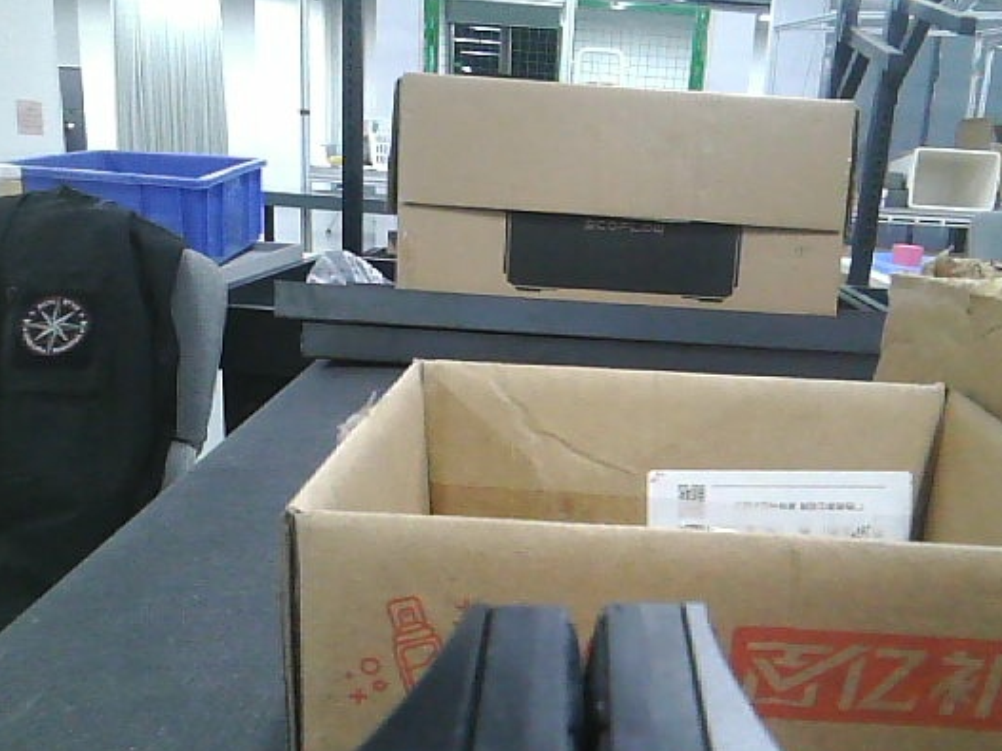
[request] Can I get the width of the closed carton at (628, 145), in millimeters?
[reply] roughly 210 millimeters
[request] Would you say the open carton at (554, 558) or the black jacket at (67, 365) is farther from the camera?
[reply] the black jacket
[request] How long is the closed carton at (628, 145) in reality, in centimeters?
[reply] roughly 47.7 centimeters
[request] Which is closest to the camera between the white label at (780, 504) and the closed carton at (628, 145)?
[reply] the white label
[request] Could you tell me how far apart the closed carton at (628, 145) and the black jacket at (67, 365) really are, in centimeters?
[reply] roughly 69.9 centimeters
